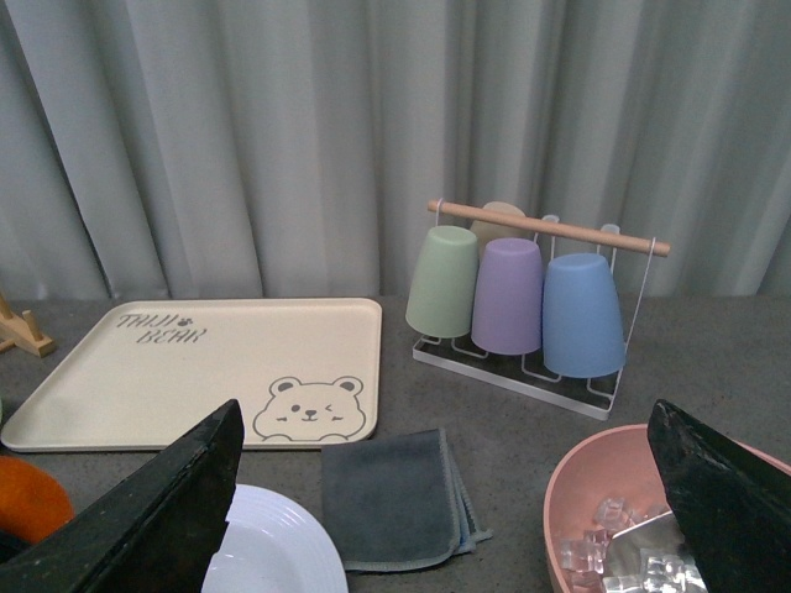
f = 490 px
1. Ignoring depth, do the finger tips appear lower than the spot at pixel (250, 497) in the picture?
no
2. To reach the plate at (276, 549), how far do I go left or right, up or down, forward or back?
left: 3.9 inches; down: 10.9 inches; forward: 5.9 inches
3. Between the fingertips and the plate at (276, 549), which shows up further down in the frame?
the plate at (276, 549)
